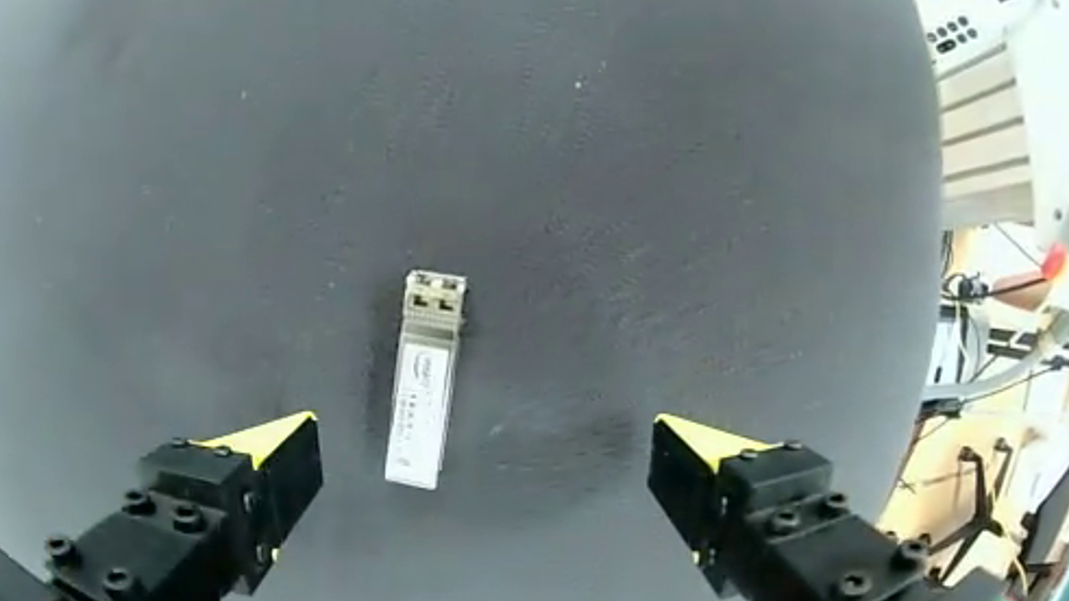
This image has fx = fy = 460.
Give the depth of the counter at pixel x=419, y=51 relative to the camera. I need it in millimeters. About 122 mm.
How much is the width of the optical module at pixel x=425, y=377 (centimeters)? About 1.4 cm.
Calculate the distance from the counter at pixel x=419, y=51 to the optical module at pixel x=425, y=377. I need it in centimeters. About 8.9 cm.
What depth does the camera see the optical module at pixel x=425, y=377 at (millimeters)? About 107 mm.
